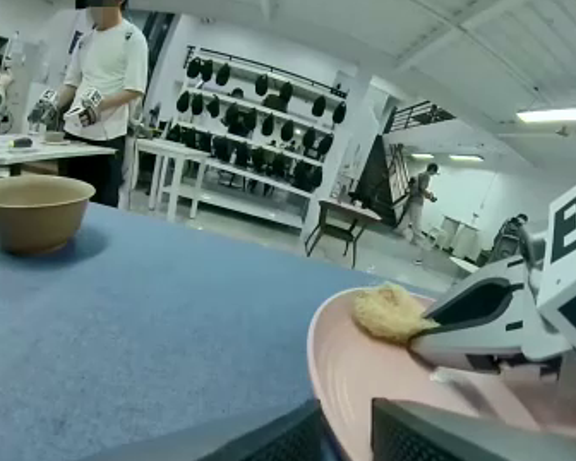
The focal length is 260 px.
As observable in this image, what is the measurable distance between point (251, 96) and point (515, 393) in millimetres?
3618

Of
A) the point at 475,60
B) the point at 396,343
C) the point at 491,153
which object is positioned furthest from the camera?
the point at 491,153

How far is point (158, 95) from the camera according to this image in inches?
290.03

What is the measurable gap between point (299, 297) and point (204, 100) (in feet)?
11.099

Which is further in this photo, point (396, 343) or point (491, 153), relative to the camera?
point (491, 153)

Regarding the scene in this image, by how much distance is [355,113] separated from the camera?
3.416m

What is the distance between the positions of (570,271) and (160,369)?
0.209 metres

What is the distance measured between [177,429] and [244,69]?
3.516 metres

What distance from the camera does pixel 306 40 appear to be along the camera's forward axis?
3.333 metres

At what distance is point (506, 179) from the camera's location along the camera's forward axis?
12.101 ft

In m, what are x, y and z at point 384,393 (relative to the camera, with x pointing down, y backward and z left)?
(0.108, -0.141, -0.061)

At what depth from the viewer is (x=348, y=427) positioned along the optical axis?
0.111 m

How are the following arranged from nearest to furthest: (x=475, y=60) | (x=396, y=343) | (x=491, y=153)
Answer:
(x=396, y=343), (x=475, y=60), (x=491, y=153)

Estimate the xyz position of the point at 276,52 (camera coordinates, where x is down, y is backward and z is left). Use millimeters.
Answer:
(-5184, -7048, 483)

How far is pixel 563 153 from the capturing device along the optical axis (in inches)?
103.47

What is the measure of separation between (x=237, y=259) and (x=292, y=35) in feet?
13.566

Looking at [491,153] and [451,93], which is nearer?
[451,93]

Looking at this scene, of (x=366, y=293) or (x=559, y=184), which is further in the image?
(x=559, y=184)

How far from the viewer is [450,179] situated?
4.701 m

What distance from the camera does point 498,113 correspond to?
9.895ft

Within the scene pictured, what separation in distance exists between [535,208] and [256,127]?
14.658 ft

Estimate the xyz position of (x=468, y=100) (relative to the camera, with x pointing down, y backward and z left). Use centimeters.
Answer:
(-207.9, -316.5, -258.5)

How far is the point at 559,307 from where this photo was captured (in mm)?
68
